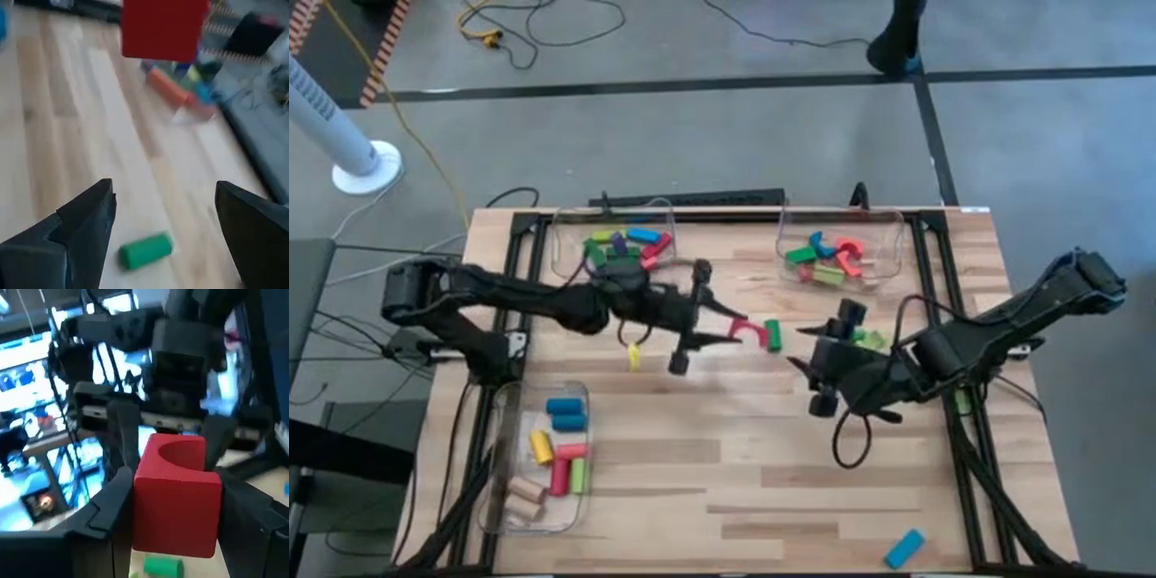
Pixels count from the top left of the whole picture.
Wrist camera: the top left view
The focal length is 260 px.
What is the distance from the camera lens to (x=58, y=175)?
34.5 cm

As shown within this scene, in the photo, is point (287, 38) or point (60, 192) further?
point (287, 38)

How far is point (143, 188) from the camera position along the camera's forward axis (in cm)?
38.7

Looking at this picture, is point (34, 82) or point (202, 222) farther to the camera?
point (34, 82)

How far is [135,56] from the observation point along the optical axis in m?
0.103

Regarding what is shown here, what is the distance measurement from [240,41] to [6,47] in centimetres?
326.1

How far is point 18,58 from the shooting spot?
1.444 feet

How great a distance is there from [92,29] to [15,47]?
0.191m

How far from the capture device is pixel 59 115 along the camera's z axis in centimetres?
40.5

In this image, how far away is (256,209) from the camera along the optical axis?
0.245ft

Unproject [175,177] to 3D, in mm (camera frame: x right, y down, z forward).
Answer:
(50, 54, 423)

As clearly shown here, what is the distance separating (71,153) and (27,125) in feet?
0.245

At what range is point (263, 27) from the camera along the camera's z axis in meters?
3.082

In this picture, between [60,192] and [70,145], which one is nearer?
[60,192]

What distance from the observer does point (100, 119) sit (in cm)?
43.2

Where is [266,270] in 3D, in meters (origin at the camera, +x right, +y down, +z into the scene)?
(0.033, 0.034, 0.069)

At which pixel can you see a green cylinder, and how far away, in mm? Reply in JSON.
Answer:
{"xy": [146, 250], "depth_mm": 303}

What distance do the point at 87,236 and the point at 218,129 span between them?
1.671ft
